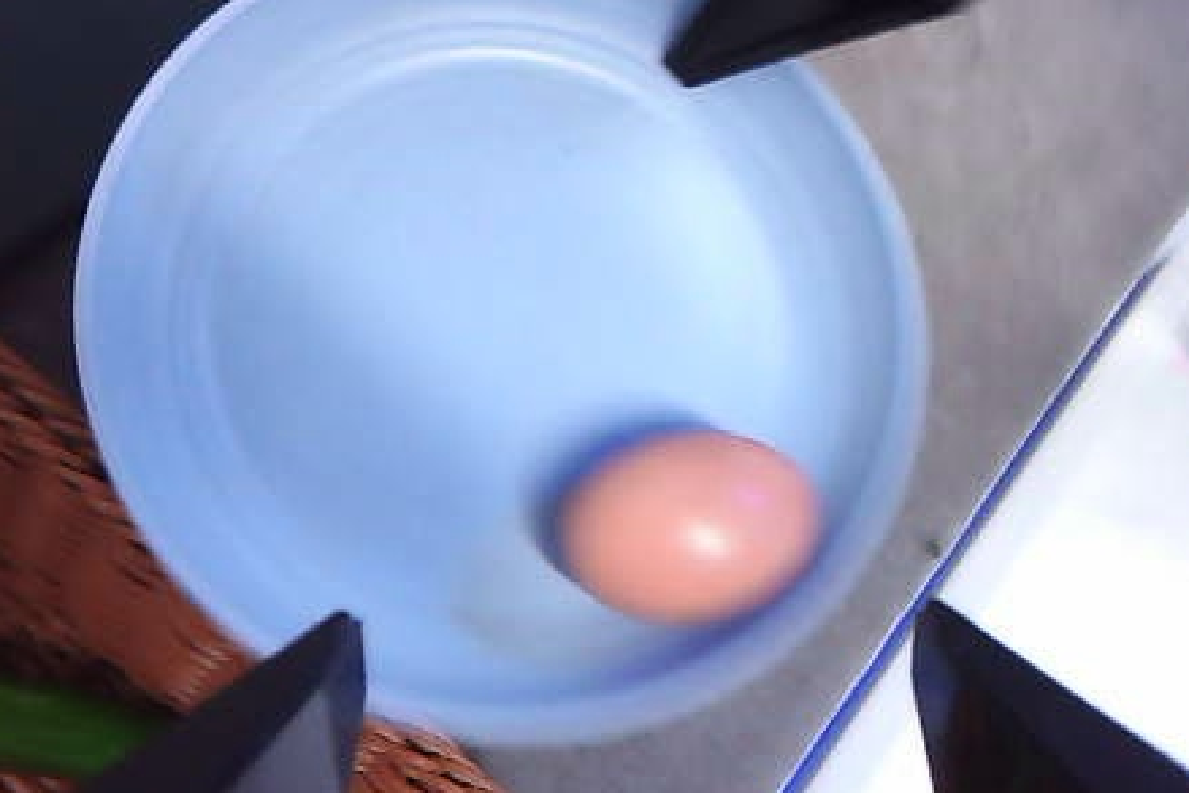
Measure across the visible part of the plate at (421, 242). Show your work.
Physical span ~ 19.2 cm
Edge pixels: (117, 137), (890, 523)
Apparent span = sqrt((890 - 117)**2 + (523 - 137)**2) = 864 px
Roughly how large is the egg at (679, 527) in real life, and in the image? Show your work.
Physical span ~ 6.0 cm
Edge pixels: (556, 527), (819, 527)
Apparent span = 819 - 556 = 263 px
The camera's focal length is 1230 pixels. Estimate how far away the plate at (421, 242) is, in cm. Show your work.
Depth = focal length * physical span / apparent span = 1230 * 19.2 / 864 = 27.3 cm
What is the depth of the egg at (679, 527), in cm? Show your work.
Depth = focal length * physical span / apparent span = 1230 * 6.0 / 263 = 28.1 cm
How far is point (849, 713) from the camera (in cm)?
39.6
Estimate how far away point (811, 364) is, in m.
0.313
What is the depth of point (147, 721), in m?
0.311
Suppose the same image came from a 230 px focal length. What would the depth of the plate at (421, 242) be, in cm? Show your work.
Depth = focal length * physical span / apparent span = 230 * 19.2 / 864 = 5.1 cm
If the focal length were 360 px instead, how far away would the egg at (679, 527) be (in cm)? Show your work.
Depth = focal length * physical span / apparent span = 360 * 6.0 / 263 = 8.2 cm
